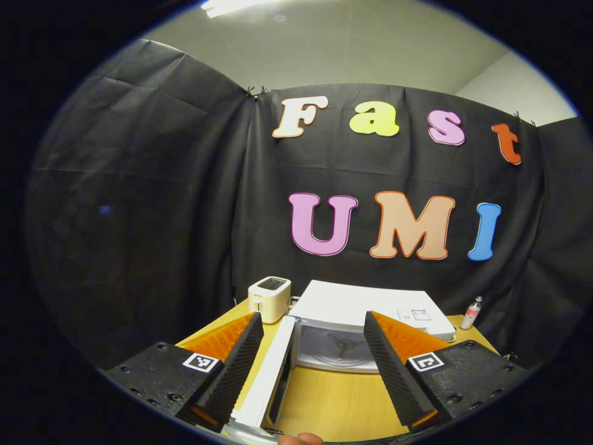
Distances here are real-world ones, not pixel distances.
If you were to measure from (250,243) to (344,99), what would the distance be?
0.95 m

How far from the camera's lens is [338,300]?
50.2 centimetres

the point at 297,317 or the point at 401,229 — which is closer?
the point at 297,317

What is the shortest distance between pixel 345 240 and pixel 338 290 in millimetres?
284

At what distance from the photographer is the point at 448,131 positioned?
62.2cm

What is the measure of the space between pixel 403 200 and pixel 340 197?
0.873 feet

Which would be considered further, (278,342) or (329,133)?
(329,133)

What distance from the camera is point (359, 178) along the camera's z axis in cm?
77.9

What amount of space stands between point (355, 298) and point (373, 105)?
3.075 ft

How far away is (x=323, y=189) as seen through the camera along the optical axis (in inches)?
32.80

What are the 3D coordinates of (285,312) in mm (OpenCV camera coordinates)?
(-55, 448, 788)

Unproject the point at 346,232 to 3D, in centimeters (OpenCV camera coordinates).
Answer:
(20.8, 4.8, 79.6)

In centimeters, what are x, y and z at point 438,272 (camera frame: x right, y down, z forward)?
(59.7, 23.9, 65.6)

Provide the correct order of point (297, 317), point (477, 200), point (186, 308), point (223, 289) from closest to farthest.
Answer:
point (297, 317) → point (477, 200) → point (186, 308) → point (223, 289)

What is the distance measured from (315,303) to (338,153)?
0.69m

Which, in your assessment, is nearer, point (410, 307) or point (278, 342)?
point (278, 342)

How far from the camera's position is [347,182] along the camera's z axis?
0.80 m

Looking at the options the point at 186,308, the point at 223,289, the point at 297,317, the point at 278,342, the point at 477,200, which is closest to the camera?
the point at 278,342

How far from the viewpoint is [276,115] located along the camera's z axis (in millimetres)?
908

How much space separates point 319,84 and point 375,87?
0.30 meters

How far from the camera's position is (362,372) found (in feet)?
1.27

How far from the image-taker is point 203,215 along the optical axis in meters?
0.84

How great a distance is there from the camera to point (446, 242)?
0.64 metres
